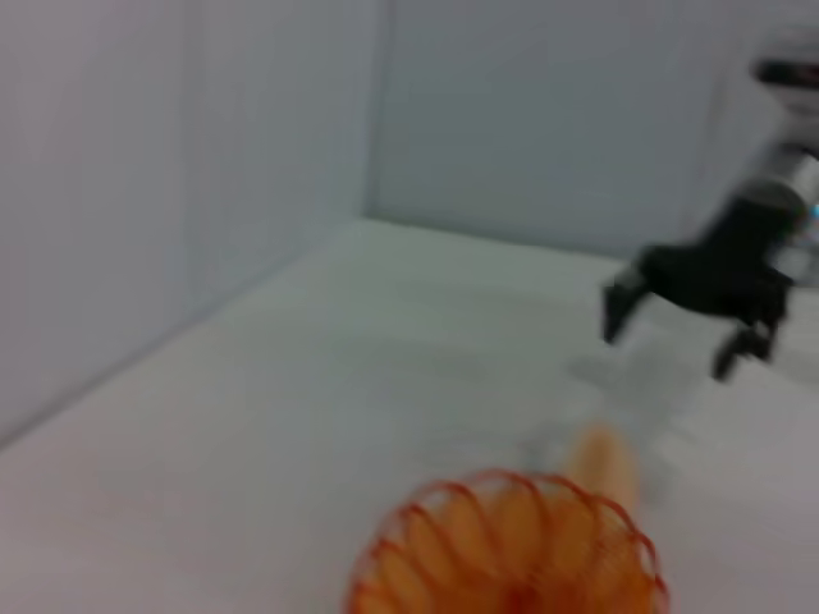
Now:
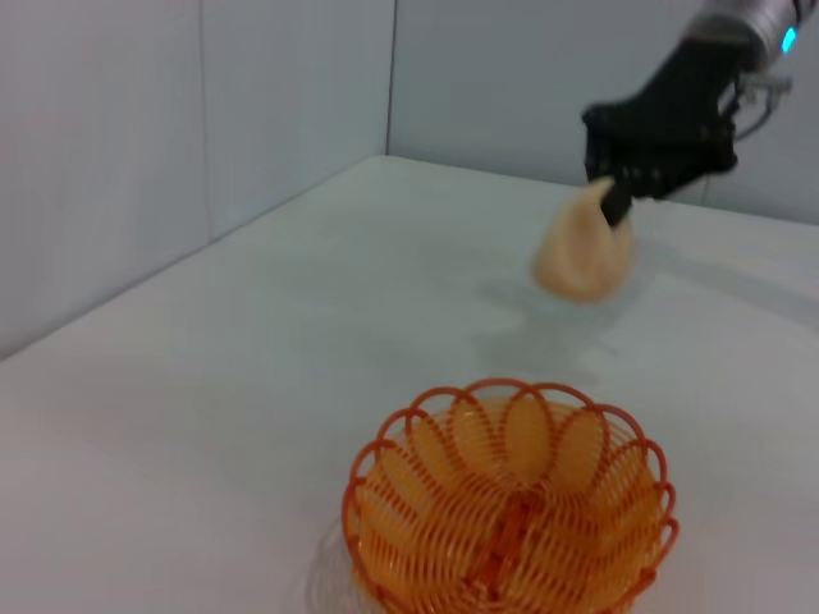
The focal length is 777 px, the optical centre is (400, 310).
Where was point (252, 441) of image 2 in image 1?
[250, 535]
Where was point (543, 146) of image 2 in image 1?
[523, 209]
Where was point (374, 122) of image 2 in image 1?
[358, 185]
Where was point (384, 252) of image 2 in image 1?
[373, 322]
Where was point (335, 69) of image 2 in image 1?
[322, 138]
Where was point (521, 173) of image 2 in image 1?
[502, 234]
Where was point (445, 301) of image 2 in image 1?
[435, 374]
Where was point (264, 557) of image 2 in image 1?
out of view
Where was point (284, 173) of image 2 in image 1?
[272, 241]
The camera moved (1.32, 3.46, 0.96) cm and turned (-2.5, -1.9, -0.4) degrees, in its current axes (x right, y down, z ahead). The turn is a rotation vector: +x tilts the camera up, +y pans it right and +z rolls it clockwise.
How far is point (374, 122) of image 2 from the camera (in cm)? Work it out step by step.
Same point in image 1: (358, 185)
Lens distortion: small
Without the rotation = (358, 185) rotated by (2.5, 1.9, 0.4) degrees = (385, 150)
Parallax in y = 150 - 122 = 28 px
Pixels from centre = 150 - 310 = -160 px
Depth = (focal length * move down - pixels from centre * move ahead) / parallax = (777 * 3.46 - (-160) * 0.96) / 28 = (2688.42 - (-153.6)) / 28 = 2842.02 / 28 = 101.5 cm
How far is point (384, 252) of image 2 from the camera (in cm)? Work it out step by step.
Same point in image 1: (373, 322)
Lens distortion: small
Without the rotation = (373, 322) rotated by (2.5, 1.9, 0.4) degrees = (399, 288)
Parallax in y = 288 - 252 = 36 px
Pixels from centre = 288 - 310 = -22 px
Depth = (focal length * move down - pixels from centre * move ahead) / parallax = (777 * 3.46 - (-22) * 0.96) / 36 = (2688.42 - (-21.12)) / 36 = 2709.54 / 36 = 75.3 cm
